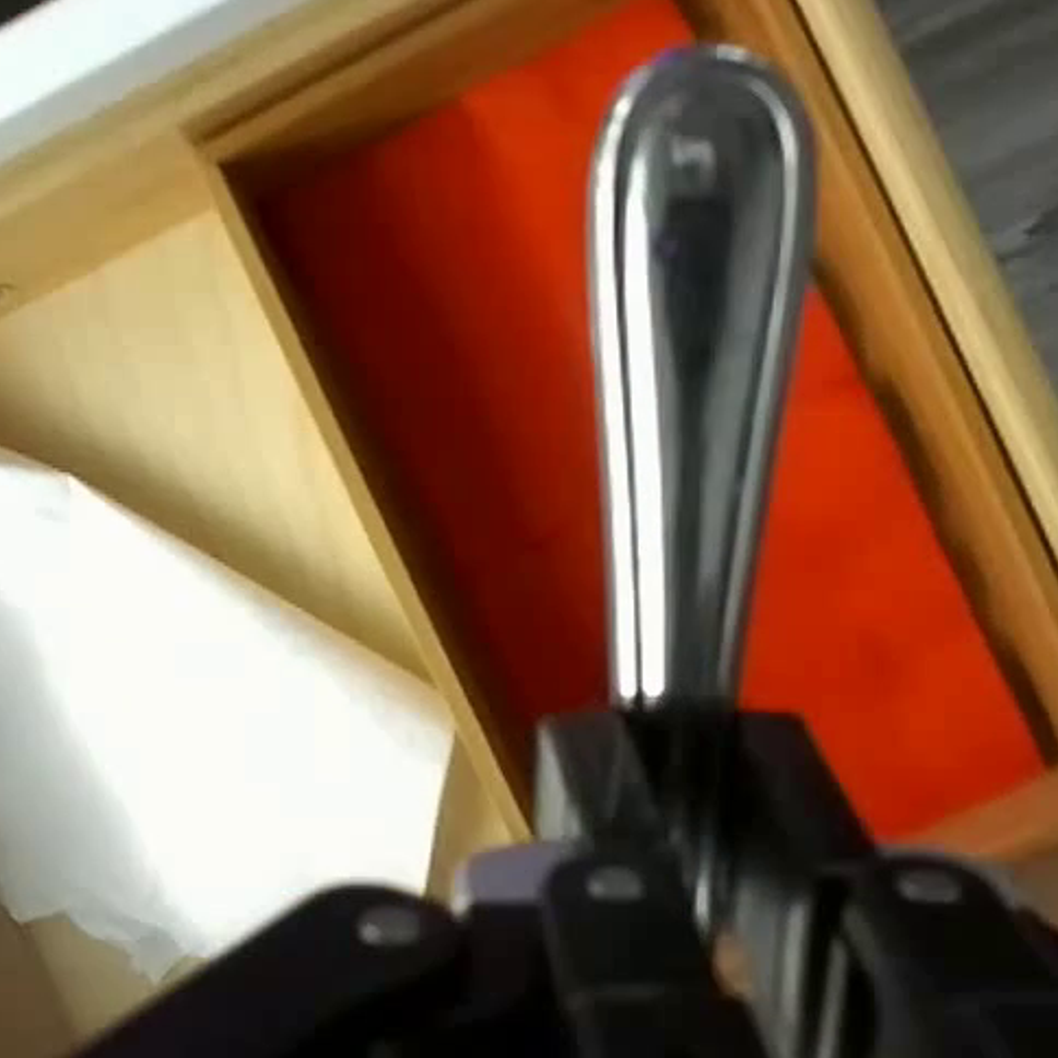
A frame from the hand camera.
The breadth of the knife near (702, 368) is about 19 mm.
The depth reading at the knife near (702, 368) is 156 mm.
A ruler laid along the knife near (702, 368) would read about 64 mm.
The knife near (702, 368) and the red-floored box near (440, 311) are 319 mm apart.
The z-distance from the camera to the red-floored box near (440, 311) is 466 mm.
